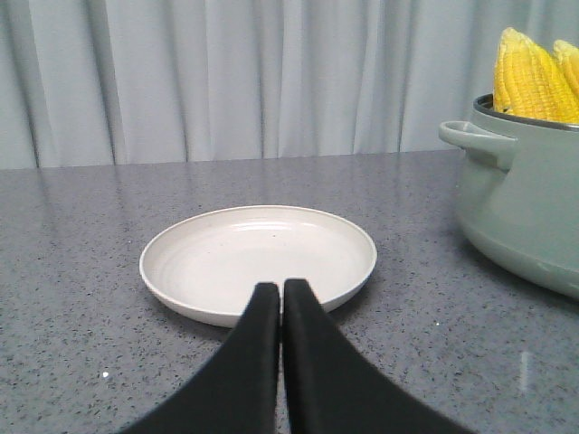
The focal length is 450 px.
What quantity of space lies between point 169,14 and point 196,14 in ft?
0.140

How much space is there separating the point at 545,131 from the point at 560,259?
0.091 meters

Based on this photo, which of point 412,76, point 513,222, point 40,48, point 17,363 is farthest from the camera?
point 412,76

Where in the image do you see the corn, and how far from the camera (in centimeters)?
[534,78], 39.0 centimeters

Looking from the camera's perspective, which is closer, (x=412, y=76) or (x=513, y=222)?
(x=513, y=222)

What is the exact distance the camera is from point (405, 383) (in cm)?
27.4

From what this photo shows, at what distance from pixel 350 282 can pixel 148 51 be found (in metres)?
0.529

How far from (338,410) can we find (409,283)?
1.106 ft

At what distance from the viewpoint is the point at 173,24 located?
2.357 ft

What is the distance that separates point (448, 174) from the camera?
2.185 feet

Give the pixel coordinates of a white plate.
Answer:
[257, 257]

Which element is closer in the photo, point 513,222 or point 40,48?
point 513,222

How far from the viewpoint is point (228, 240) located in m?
0.445

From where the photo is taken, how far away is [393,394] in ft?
0.225

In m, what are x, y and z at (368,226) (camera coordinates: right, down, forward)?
(0.099, 0.030, 0.495)

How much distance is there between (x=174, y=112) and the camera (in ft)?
2.458

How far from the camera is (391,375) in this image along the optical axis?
11.03 inches

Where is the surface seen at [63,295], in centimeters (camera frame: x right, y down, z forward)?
(-18.0, 8.0, 37.9)

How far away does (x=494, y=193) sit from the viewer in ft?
1.179
